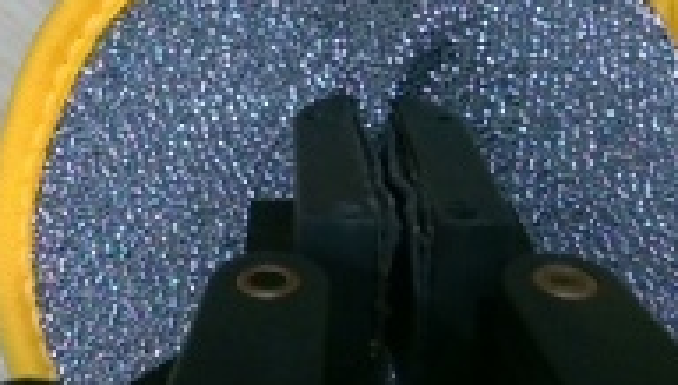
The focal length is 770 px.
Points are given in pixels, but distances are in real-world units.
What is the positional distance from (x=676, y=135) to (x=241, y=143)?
0.222ft

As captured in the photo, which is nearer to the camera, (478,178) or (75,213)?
(478,178)

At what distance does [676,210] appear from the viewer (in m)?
0.12

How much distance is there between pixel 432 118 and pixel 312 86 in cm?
2.2

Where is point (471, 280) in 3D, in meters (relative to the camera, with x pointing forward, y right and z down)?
(0.079, 0.013, 0.009)

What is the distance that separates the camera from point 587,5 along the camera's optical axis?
12.0 centimetres

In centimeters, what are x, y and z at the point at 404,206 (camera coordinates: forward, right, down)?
(9.0, 0.7, 0.1)

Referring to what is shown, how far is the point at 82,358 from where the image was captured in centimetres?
11.8

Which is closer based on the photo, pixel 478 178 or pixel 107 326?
pixel 478 178

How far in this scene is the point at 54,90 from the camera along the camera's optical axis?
12.0cm

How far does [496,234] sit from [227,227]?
4.8 centimetres

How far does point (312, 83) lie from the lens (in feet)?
0.38

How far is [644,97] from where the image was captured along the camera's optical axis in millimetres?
121

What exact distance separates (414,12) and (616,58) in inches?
1.28

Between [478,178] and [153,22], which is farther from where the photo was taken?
[153,22]

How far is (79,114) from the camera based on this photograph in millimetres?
118

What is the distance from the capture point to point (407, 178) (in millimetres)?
93

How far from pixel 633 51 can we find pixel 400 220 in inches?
2.20

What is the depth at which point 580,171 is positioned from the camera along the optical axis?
0.12 meters

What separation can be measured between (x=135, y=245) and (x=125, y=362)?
0.02m

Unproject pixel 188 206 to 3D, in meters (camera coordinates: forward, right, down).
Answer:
(0.115, -0.023, 0.002)
